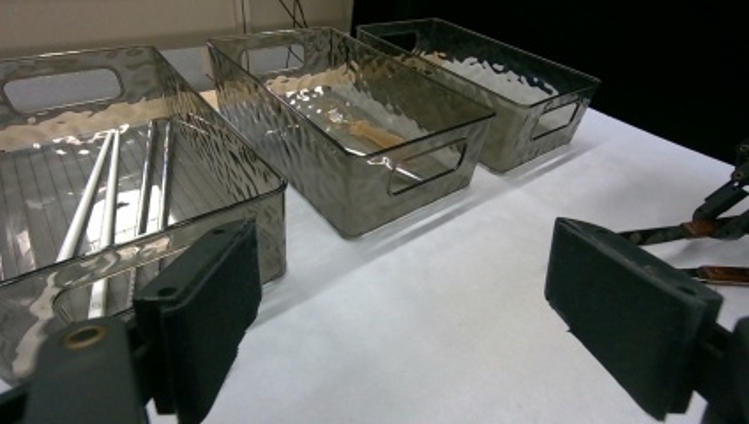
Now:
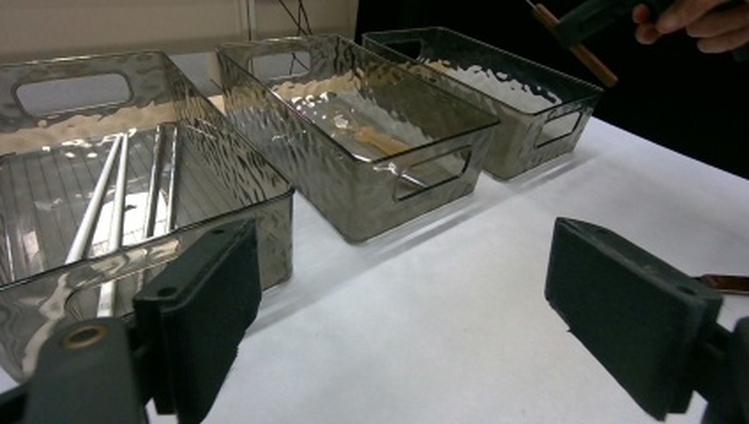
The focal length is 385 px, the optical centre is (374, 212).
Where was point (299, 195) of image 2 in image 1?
[293, 190]
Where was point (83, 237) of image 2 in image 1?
[74, 236]
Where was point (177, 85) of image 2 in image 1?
[168, 80]
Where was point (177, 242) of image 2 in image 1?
[168, 239]
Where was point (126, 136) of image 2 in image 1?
[117, 133]
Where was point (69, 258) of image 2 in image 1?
[60, 257]
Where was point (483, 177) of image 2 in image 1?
[479, 170]
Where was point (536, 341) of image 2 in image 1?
[532, 335]
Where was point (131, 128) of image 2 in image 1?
[123, 124]
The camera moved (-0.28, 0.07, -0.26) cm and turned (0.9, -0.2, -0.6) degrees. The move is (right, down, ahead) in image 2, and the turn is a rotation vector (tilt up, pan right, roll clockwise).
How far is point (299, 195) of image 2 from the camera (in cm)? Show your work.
In image 1: (293, 190)
Lens distortion: small
With the camera's turn undone = (293, 190) rotated by (-0.9, 0.2, 0.6) degrees = (295, 195)
Parallax in x = 295 - 299 = -4 px, too small to triangulate
Estimated depth ≈ 33.9 cm
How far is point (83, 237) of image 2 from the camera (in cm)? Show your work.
In image 1: (74, 236)
Lens distortion: small
With the camera's turn undone = (74, 236) rotated by (-0.9, 0.2, 0.6) degrees = (76, 239)
Parallax in x = 76 - 83 = -7 px, too small to triangulate
Estimated depth ≈ 26.4 cm
